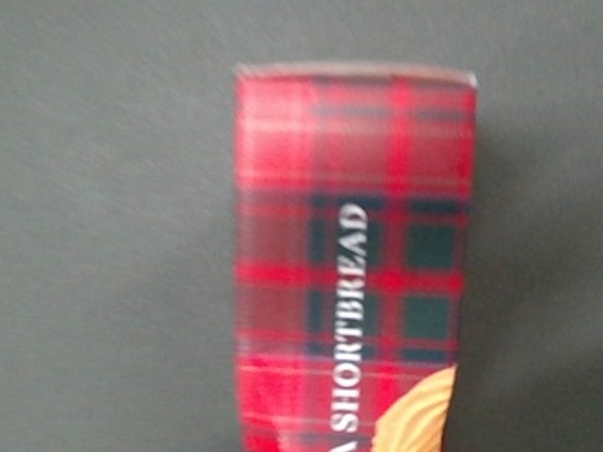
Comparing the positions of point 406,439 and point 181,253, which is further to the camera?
point 181,253

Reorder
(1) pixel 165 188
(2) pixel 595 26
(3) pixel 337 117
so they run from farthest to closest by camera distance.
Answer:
(1) pixel 165 188 → (2) pixel 595 26 → (3) pixel 337 117

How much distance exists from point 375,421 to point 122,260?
13.3cm

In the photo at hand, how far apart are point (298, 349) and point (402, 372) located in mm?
19

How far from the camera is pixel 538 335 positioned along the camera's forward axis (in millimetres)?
207

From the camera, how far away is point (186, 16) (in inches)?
8.61

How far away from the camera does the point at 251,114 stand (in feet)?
0.38

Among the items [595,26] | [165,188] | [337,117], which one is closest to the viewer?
[337,117]

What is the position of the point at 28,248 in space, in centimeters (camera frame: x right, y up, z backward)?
(-9.0, -0.8, -23.2)

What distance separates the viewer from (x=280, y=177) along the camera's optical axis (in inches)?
4.60

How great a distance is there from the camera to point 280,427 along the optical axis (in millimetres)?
119

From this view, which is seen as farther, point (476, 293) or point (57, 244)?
point (57, 244)

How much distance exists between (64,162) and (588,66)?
0.17 m

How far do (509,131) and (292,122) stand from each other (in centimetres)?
11.2

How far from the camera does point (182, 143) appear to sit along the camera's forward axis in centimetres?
22.1

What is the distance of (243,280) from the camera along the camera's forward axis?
0.392 ft

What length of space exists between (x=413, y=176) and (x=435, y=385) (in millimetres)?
38

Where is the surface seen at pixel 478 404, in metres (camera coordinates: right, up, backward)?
(0.058, -0.059, -0.212)

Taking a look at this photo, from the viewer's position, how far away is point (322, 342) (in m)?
0.12

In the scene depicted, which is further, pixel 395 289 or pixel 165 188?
pixel 165 188

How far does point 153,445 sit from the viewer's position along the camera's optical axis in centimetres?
23.0

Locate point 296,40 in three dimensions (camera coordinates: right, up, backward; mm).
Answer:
(-1, 57, -214)

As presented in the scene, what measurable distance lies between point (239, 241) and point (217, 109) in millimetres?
108
